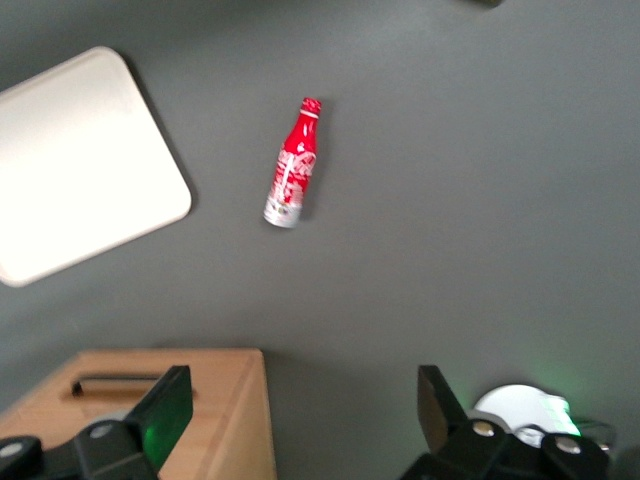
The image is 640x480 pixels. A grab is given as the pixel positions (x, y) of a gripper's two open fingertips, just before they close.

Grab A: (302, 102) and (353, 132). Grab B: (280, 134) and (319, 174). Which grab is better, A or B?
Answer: B

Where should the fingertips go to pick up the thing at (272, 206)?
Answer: [[273, 156], [319, 170]]

